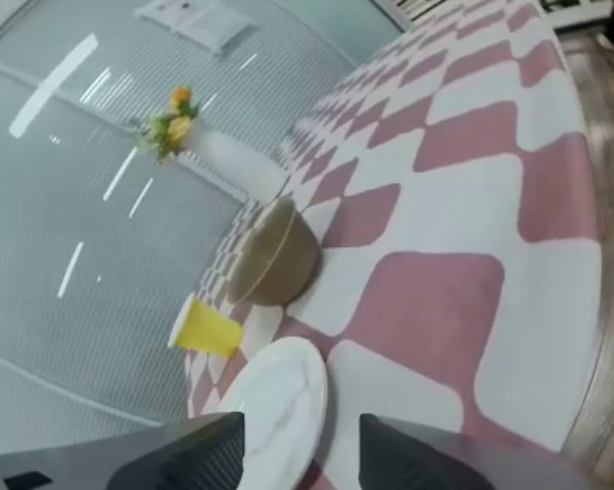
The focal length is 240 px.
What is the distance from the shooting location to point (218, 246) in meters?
1.037

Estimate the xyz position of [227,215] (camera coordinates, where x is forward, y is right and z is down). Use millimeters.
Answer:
(1063, -354, -141)

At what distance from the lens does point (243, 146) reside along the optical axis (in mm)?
558

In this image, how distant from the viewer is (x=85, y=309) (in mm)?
750

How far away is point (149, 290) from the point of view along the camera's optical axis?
0.888m

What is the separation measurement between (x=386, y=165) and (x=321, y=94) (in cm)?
127.2

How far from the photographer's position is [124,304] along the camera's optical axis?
83.2 cm

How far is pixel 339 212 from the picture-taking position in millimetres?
307

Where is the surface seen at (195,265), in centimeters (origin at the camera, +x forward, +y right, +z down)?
(98.6, -48.9, 7.6)

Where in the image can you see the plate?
(270, 426)

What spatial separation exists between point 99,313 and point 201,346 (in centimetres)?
89.8

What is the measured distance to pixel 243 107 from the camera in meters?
1.102

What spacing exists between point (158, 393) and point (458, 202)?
1.283 m

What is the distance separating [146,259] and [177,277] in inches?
6.11

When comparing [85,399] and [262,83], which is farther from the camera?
[262,83]

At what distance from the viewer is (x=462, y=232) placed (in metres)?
0.154

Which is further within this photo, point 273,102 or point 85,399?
point 273,102

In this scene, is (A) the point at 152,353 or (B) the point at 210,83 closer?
(A) the point at 152,353
